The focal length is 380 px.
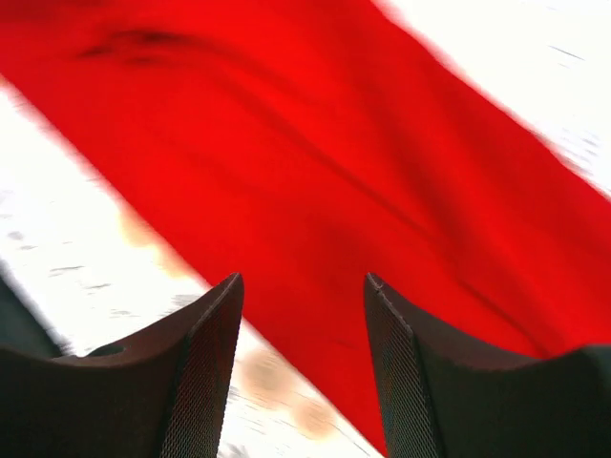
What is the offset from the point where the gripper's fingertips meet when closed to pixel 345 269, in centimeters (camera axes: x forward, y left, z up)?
(9.5, -2.7, -0.4)

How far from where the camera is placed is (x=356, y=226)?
24.3cm

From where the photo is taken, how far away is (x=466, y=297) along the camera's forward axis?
0.230 m

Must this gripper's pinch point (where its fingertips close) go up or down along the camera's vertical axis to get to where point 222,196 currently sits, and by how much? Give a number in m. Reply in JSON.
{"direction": "up", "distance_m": 0.045}

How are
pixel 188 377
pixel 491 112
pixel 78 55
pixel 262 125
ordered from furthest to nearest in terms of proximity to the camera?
1. pixel 78 55
2. pixel 262 125
3. pixel 491 112
4. pixel 188 377

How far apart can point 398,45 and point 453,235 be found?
125 millimetres

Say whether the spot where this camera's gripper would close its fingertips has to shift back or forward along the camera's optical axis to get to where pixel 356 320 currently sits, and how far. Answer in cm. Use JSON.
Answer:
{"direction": "forward", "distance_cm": 9.3}

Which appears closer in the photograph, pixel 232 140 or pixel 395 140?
pixel 395 140

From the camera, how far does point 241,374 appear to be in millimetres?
259

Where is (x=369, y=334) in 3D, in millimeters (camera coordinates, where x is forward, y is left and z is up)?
(132, -23, -36)

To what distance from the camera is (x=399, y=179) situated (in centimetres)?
23.7

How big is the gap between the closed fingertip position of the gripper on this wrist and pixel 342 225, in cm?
10.1

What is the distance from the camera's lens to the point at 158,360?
0.067 m

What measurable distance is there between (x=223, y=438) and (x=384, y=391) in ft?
0.654

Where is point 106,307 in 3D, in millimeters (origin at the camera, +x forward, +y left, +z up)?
(280, 150, -56)

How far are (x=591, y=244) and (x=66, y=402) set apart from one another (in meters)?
0.261

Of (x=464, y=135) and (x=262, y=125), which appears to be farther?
(x=262, y=125)

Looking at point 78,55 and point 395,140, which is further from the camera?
point 78,55

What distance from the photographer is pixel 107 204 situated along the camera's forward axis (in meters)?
0.279

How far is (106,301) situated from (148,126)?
0.133m

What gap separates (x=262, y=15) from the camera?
0.252m

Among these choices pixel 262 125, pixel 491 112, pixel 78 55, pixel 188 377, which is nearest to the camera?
pixel 188 377

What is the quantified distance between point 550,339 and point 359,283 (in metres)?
0.117

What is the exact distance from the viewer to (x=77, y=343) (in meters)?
0.285

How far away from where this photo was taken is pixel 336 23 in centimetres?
24.3

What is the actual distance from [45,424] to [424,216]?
220 mm

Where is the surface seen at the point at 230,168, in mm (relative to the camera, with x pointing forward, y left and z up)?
(258, 52, 45)
